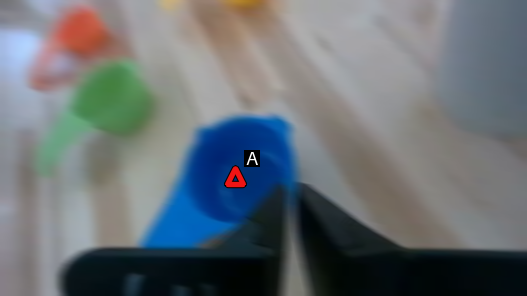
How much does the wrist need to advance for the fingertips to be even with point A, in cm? 9.9 cm.
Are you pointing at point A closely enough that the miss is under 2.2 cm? No.
